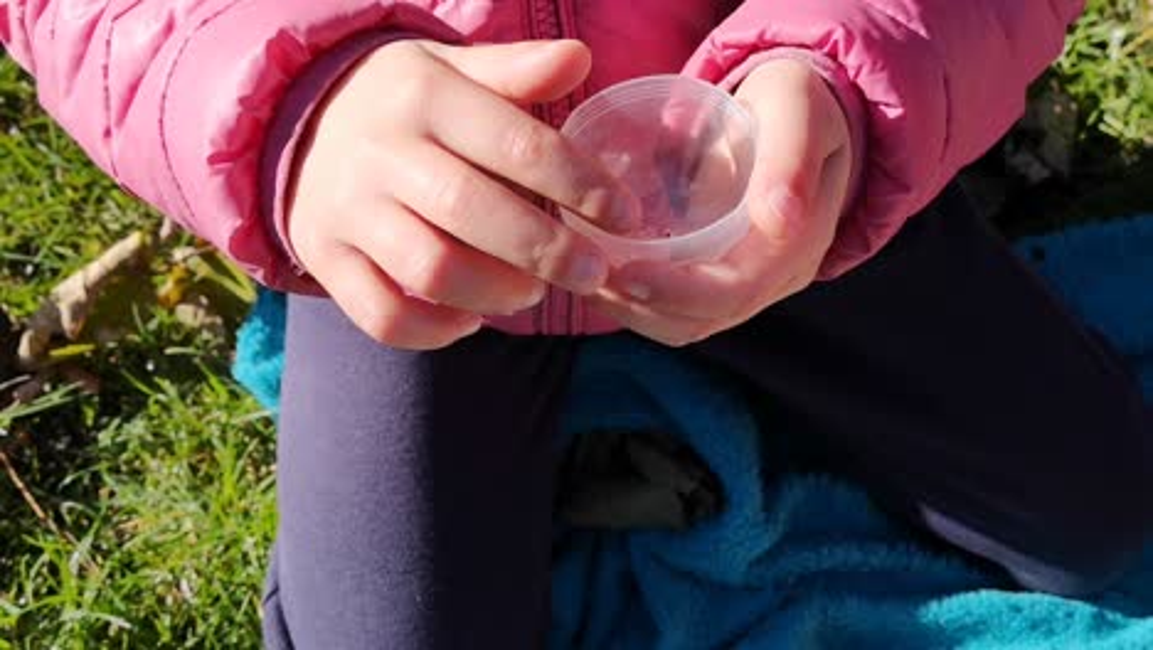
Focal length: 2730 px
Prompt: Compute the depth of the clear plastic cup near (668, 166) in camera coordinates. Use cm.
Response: 87

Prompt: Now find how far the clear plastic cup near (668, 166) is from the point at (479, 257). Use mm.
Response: 79

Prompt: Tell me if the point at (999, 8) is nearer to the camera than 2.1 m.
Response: yes

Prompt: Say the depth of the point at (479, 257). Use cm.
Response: 82

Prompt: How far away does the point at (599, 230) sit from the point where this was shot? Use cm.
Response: 81

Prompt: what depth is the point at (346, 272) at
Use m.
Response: 0.86

